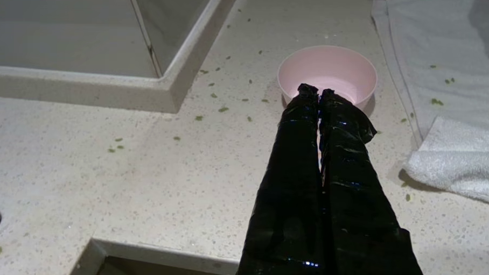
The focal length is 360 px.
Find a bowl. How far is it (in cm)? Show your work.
Position in the image: (322, 65)
Endpoints: (278, 71), (376, 80)
Size in pixels = sqrt((376 - 278)**2 + (80 - 71)**2) = 98 px
True size ~ 11.8 cm
Depth = focal length * true size / size in pixels = 360 * 11.8 / 98 = 43.3 cm
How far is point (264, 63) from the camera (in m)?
0.507
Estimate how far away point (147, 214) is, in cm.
34.6
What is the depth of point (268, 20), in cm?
58.8
